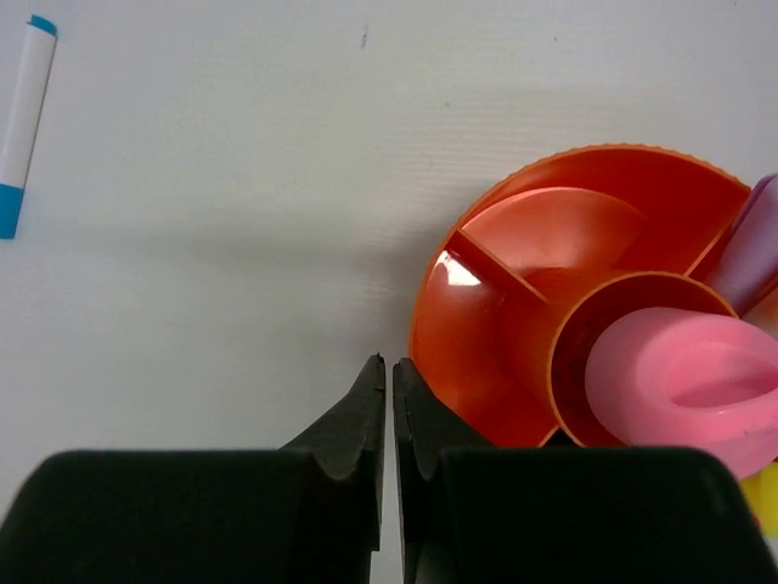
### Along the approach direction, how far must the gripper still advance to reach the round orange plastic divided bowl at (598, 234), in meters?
0.076 m

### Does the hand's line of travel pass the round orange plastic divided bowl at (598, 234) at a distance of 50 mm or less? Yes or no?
No

